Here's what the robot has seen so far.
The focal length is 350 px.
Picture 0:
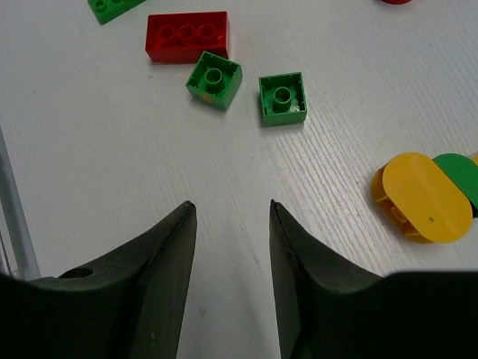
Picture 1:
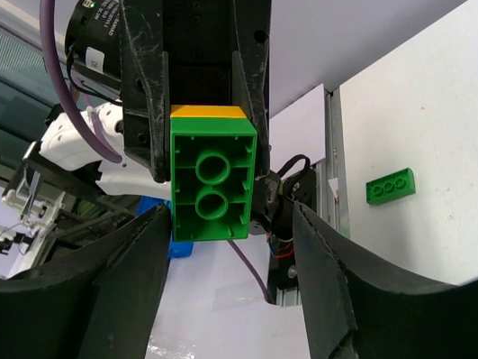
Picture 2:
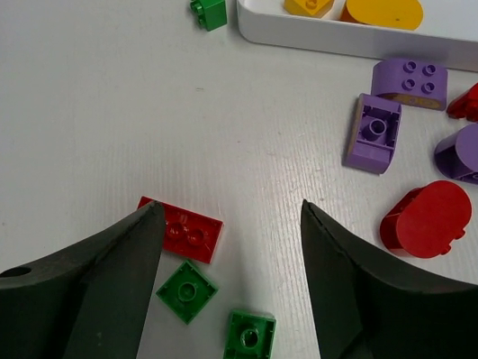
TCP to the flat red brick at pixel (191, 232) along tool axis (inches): 1.8
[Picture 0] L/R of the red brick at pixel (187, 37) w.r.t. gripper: left
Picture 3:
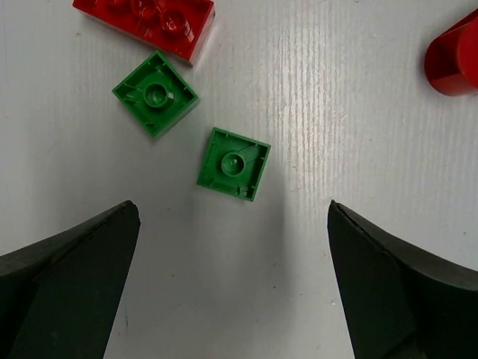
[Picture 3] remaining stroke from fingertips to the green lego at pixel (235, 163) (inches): 1.6
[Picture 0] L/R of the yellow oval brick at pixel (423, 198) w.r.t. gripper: right
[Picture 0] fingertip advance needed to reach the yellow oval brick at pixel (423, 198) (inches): 1.9
